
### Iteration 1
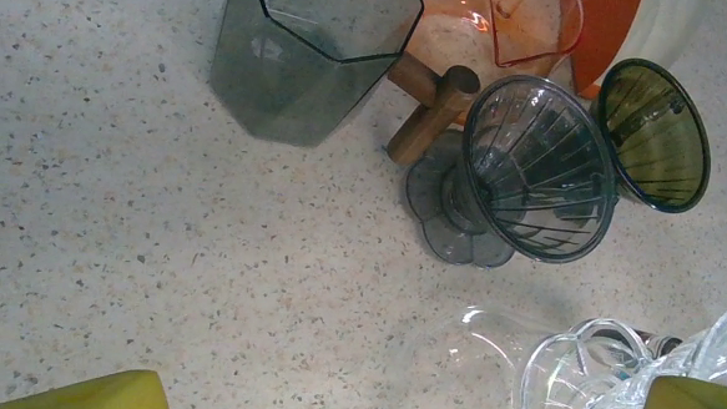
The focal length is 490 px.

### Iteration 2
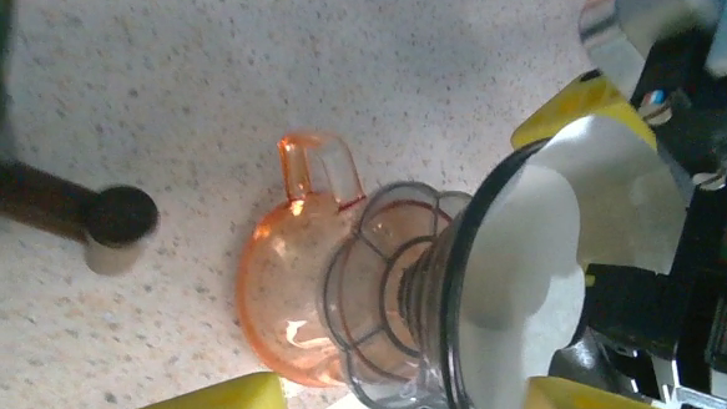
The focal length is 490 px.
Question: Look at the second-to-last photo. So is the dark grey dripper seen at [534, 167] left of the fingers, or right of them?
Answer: right

